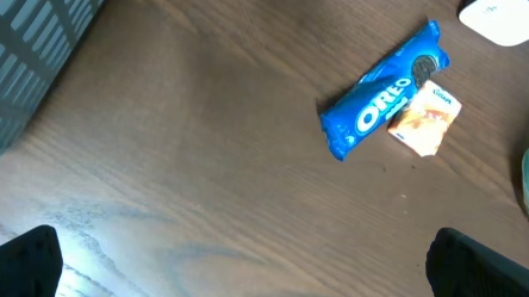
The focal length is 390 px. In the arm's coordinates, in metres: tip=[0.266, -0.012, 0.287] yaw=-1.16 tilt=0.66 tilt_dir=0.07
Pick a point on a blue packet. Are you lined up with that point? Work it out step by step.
Blue packet: at (384, 92)
Going straight down, the gripper lands at: (164, 192)
Error right in the picture ≈ 0.222 m
Error up in the picture ≈ 0.104 m
Picture right, in the arm's axes = (cos(yaw), sin(yaw)) = (cos(-1.16), sin(-1.16)) = (0.399, -0.917)
Picture up, in the arm's axes = (-sin(yaw), cos(yaw)) = (0.917, 0.399)
Move = error right × picture right + error up × picture up = 0.222 × (0.399, -0.917) + 0.104 × (0.917, 0.399) = (0.184, -0.162) m
Target = tip + move = (0.266, -0.012) + (0.184, -0.162) = (0.450, -0.174) m
Length of the move = √(0.184² + (-0.162)²) = 0.245 m
Lined up (within 0.02 m)? 0.245 ≥ 0.02, so no
